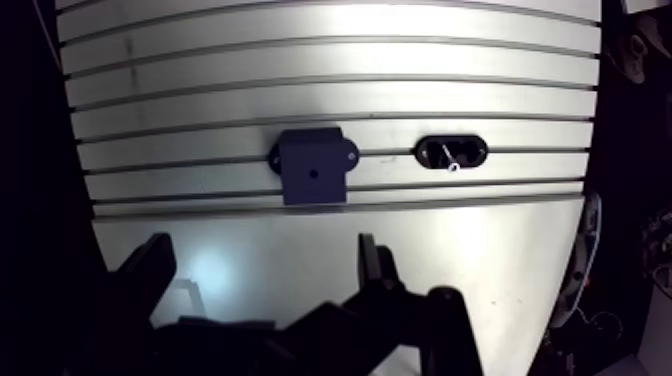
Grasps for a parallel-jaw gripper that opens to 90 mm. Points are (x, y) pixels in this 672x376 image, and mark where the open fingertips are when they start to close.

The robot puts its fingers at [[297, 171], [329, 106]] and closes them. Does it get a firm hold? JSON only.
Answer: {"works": false, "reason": "finger_hits_object"}

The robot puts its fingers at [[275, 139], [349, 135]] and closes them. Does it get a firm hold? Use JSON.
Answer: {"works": true}

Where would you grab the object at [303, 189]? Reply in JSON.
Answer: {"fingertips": [[277, 167], [350, 162]]}

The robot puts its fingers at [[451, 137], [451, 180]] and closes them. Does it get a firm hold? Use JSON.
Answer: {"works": true}

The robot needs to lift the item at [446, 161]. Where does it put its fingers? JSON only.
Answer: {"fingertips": [[465, 180], [467, 121]]}

